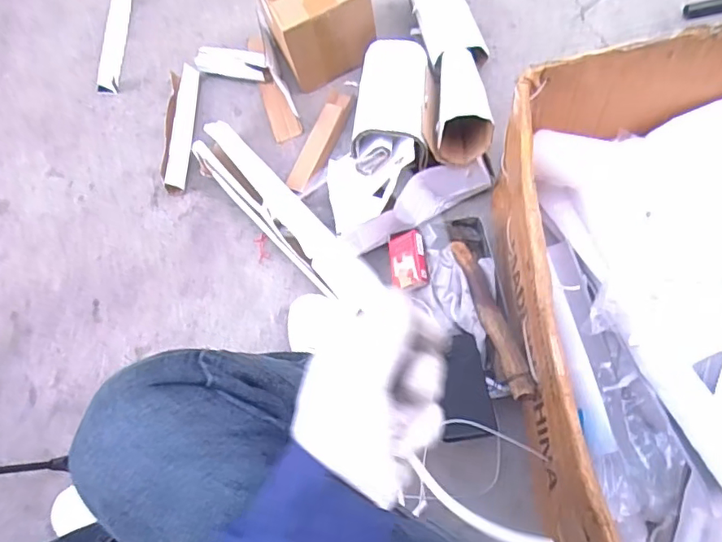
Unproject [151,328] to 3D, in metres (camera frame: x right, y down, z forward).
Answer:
(-0.360, 0.099, 0.944)

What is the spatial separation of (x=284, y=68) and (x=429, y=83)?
0.300m

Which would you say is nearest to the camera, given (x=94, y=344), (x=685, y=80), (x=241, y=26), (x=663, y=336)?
(x=663, y=336)

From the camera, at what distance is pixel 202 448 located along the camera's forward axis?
0.362 metres

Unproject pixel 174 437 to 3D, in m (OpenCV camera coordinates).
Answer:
(-0.123, 0.109, 0.361)

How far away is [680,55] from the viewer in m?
0.665

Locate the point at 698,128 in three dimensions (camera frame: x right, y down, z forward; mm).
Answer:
(460, -193, 749)

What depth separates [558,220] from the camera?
76.0 centimetres

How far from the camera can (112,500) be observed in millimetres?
352

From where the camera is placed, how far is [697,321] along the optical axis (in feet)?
2.076

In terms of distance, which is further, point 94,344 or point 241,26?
point 241,26

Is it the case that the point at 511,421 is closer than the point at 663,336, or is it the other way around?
the point at 663,336

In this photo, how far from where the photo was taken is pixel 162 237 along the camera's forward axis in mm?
1000

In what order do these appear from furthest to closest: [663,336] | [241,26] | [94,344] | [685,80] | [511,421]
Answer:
[241,26] > [94,344] > [511,421] > [685,80] > [663,336]

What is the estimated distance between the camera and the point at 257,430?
0.385 meters

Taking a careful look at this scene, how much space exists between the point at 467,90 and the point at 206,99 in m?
0.496

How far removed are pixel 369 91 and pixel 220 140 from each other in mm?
282

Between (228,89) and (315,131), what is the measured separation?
0.206 metres

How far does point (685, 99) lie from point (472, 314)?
40.4 cm

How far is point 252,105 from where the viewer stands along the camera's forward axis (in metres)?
1.043

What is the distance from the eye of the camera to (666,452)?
0.645 metres

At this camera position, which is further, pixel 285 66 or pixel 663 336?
pixel 285 66

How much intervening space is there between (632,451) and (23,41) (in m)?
1.300
